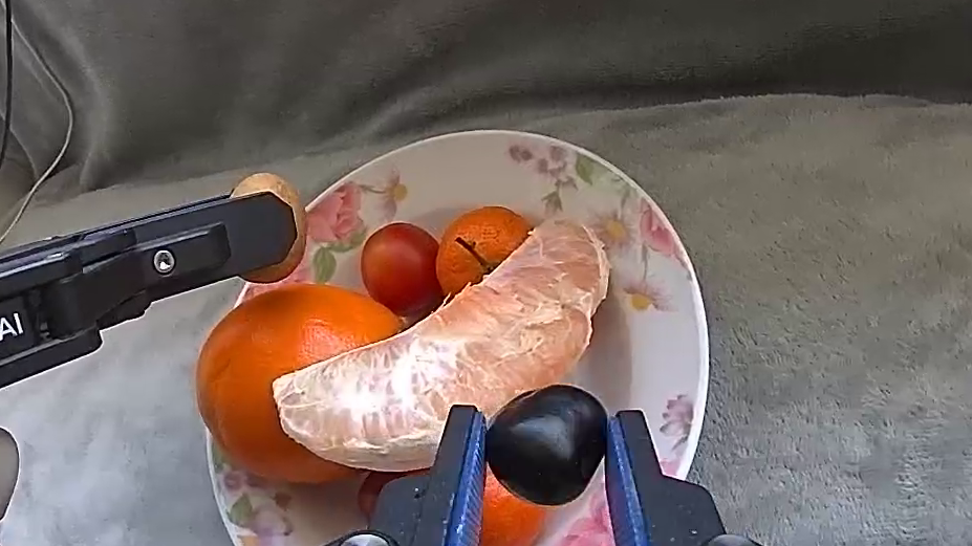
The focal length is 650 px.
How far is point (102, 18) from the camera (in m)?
0.262
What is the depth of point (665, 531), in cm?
8.2
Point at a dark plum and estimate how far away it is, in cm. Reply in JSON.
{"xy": [547, 444], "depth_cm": 11.0}
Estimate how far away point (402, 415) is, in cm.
15.1
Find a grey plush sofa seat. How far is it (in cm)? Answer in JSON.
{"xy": [954, 337], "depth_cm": 17.4}
